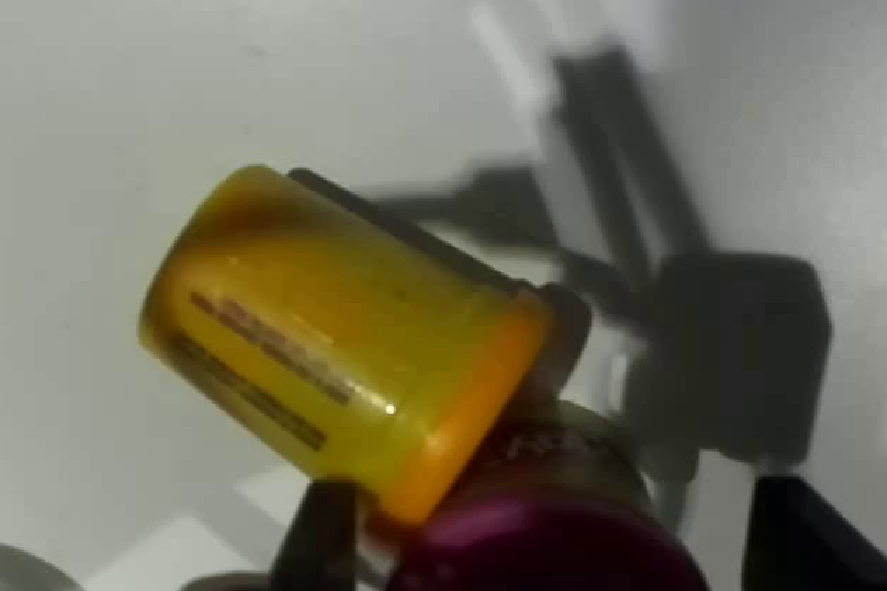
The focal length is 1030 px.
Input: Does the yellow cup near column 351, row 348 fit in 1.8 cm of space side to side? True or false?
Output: False
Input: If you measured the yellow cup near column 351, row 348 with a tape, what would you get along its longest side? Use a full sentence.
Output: The maximum extent of the yellow cup near column 351, row 348 is roughly 6.0 cm.
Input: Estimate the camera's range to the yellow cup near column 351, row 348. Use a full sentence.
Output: Seen from the camera, the yellow cup near column 351, row 348 lies at a depth of 15.6 cm.
